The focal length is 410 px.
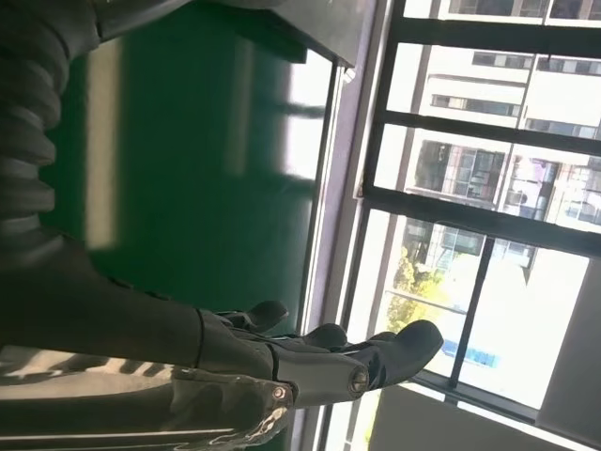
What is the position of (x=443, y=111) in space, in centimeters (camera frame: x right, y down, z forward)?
(82.0, -65.3, 225.9)

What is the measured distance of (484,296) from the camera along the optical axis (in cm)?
224.2

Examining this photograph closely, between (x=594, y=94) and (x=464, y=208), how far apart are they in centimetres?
83.5

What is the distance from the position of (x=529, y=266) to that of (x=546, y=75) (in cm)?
100.3

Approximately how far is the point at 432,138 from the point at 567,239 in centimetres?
90.0

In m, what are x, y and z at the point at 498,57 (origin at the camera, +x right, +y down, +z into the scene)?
(1.063, -0.902, 2.097)

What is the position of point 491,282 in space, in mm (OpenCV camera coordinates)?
(1089, 324, 2216)

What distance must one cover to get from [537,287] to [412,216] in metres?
0.782

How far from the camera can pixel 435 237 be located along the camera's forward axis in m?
2.352

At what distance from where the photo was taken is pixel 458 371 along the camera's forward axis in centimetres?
232.6

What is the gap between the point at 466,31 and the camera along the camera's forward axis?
2.163m

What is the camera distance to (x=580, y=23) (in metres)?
1.883

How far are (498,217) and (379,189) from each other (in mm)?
701

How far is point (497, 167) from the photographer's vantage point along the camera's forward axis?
7.013ft

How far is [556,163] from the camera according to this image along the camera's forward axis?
1992 mm

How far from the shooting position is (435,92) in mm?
2279

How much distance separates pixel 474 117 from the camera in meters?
2.175

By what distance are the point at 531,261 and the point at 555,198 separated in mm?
356

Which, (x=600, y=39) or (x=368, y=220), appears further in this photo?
(x=368, y=220)
